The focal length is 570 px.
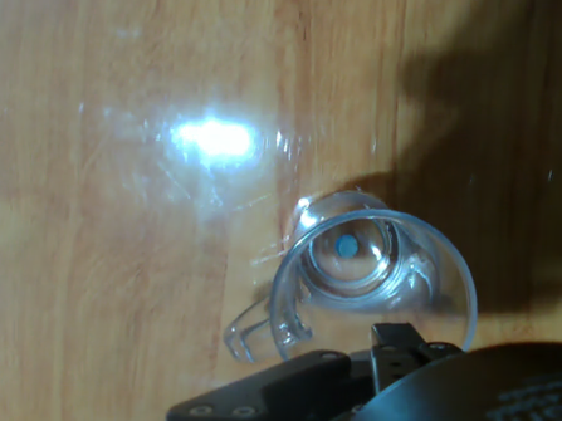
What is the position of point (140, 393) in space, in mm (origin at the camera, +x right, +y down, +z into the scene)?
(-97, 126, 396)

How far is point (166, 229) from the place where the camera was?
38.0 centimetres

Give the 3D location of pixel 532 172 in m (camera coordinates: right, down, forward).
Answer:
(0.164, -0.025, 0.368)

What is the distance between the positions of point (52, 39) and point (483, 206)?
0.973 ft

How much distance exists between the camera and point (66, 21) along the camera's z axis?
36.1 cm

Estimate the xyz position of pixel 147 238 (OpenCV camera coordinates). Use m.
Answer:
(-0.088, 0.018, 0.381)

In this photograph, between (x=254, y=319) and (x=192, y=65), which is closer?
(x=192, y=65)

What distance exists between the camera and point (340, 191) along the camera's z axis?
14.70 inches

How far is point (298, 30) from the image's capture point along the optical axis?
35.7 cm

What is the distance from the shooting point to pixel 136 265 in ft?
1.26

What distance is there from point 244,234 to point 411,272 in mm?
113

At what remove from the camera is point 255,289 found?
0.39 metres

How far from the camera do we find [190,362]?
39.2cm

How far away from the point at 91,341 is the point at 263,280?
12.4 centimetres

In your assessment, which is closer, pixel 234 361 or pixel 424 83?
pixel 424 83

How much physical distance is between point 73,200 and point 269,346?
16.3 cm

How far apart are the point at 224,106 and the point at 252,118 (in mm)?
19

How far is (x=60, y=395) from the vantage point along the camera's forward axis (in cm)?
39.8

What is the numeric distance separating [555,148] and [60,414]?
377 millimetres

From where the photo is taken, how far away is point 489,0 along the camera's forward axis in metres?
0.35
